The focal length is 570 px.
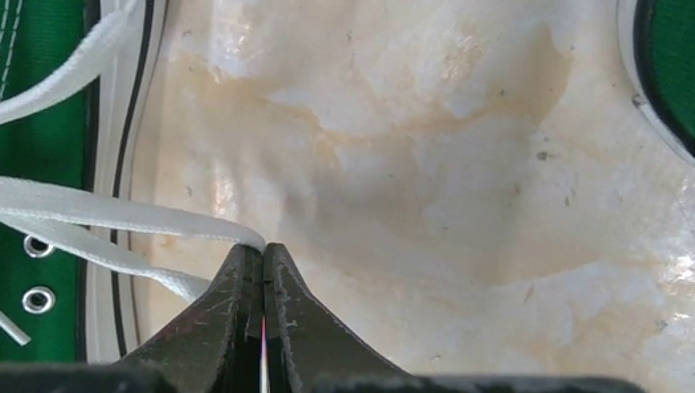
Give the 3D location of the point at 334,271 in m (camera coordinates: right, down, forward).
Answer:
(-0.004, 0.021, 0.163)

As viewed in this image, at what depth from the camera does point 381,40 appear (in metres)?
0.140

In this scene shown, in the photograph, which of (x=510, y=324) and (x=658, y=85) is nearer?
(x=658, y=85)

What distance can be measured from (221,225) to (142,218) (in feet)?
0.069

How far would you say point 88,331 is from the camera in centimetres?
16.7

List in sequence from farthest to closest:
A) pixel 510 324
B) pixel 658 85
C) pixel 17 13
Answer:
pixel 510 324, pixel 17 13, pixel 658 85

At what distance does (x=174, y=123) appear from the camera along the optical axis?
167 mm

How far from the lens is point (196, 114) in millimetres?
164

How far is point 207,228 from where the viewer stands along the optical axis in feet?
0.487

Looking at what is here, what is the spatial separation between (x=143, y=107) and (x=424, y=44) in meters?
0.087

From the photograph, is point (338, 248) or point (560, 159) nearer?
point (560, 159)

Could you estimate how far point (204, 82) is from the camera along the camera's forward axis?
160mm

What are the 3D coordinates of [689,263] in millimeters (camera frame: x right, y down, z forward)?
(72, 14, 132)

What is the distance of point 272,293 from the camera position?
10.7 centimetres

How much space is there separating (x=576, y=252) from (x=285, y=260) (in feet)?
0.220

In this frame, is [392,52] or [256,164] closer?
[392,52]

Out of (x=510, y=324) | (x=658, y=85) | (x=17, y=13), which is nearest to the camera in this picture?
(x=658, y=85)

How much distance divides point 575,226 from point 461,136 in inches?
1.28

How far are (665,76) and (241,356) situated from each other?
7.8 cm

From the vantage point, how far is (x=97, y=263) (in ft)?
0.498

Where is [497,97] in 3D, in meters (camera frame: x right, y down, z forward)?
(0.034, -0.023, 0.135)

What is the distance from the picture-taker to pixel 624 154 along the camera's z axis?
13.0 cm
